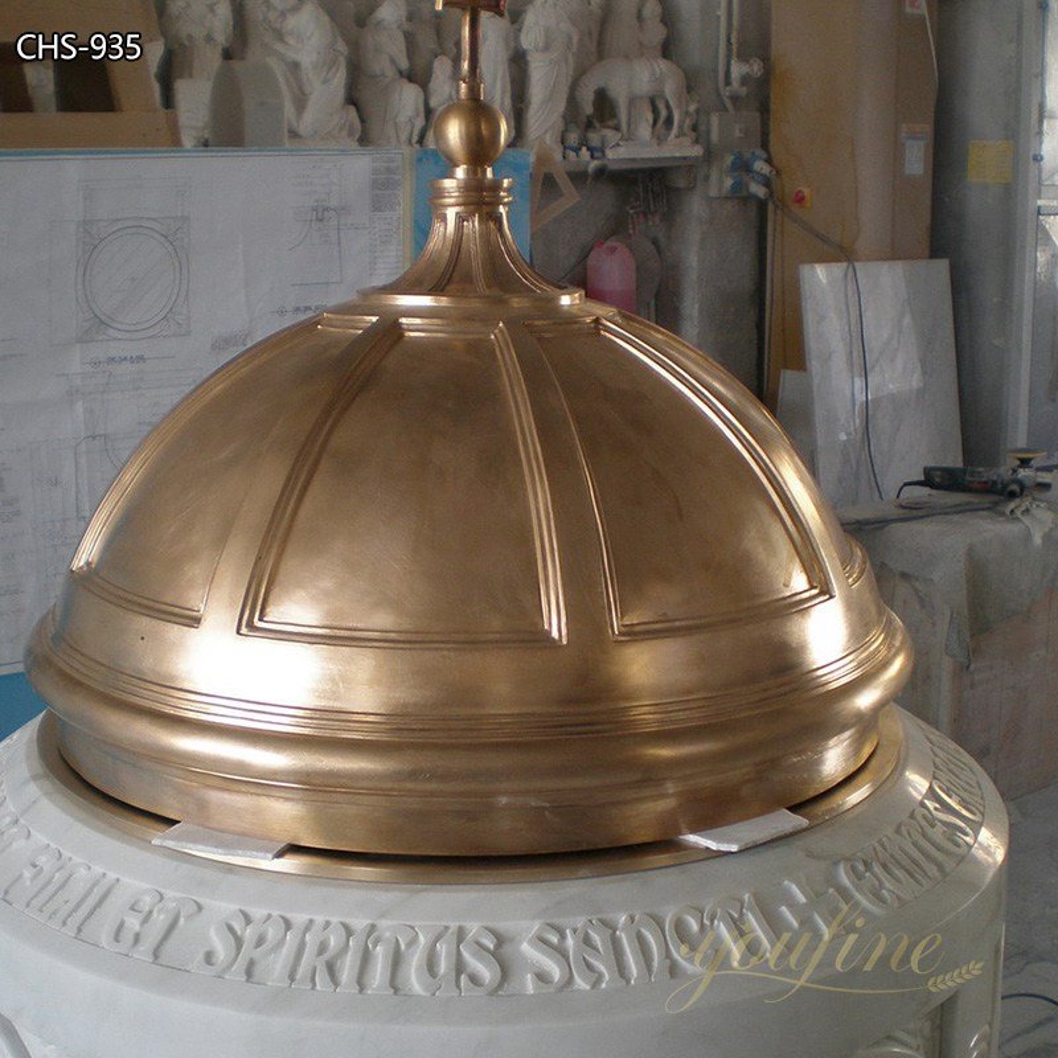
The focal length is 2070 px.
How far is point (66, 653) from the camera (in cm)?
199.2
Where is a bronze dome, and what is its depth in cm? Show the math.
Pixel: (470, 585)
Edge pixels: (66, 585), (866, 578)
Span in pixels = √((866 - 66)² + (585 - 578)²) = 800 px
Actual span ≈ 73.2 cm
Depth = focal length × actual span / span in pixels = 2070 × 73.2 / 800 = 189.4 cm
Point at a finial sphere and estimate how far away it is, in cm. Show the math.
Pixel: (471, 134)
Edge pixels: (437, 123), (505, 143)
Span in pixels = √((505 - 437)² + (143 - 123)²) = 71 px
Actual span ≈ 7.2 cm
Depth = focal length × actual span / span in pixels = 2070 × 7.2 / 71 = 209.9 cm
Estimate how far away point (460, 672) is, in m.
1.834
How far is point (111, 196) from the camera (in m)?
3.085
